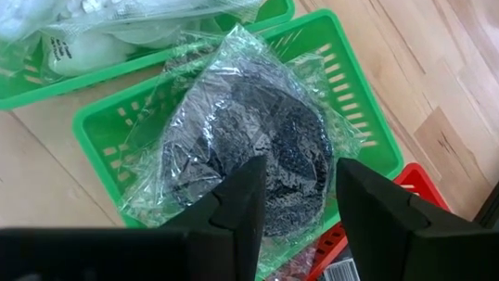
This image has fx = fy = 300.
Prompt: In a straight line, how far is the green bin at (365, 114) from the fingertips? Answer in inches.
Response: Approximately 3.9 inches.

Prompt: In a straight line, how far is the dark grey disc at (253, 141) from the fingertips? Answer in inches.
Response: Approximately 1.5 inches.

